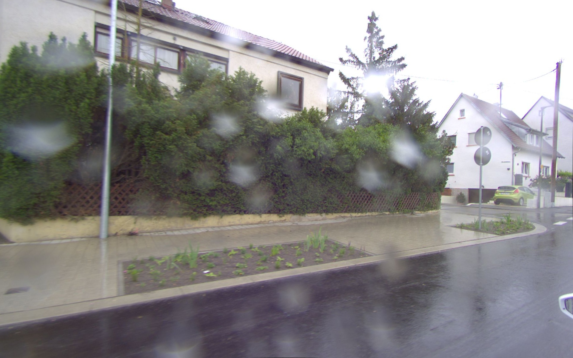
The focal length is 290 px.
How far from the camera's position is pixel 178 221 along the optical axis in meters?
8.02

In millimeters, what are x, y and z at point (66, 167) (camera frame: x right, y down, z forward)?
(-4793, -282, 6338)

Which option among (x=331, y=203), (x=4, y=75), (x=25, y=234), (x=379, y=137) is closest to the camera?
(x=4, y=75)

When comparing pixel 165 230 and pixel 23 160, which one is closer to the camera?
pixel 23 160

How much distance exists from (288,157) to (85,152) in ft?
17.1

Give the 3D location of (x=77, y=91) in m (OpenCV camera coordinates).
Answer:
(-4.42, -1.81, 6.15)

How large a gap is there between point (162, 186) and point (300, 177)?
409 cm

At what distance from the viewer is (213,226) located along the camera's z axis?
27.7 feet

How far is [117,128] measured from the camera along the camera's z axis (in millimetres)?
7323

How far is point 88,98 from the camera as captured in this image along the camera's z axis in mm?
6336

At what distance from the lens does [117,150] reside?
8056 mm

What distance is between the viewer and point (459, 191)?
2830 centimetres

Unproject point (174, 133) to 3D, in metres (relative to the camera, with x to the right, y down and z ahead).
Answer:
(-2.71, -1.09, 6.99)

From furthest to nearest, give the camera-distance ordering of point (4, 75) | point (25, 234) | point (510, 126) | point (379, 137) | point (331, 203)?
point (510, 126) → point (379, 137) → point (331, 203) → point (25, 234) → point (4, 75)

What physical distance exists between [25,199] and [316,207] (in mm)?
7694

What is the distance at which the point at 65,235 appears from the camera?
674 cm

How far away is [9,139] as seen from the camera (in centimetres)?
587

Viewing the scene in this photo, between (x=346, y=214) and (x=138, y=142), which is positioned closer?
(x=138, y=142)

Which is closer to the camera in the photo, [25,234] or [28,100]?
[28,100]

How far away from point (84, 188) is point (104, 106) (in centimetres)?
194

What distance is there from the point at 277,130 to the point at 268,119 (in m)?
0.42

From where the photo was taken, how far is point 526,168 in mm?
27352

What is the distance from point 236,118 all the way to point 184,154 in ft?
6.10
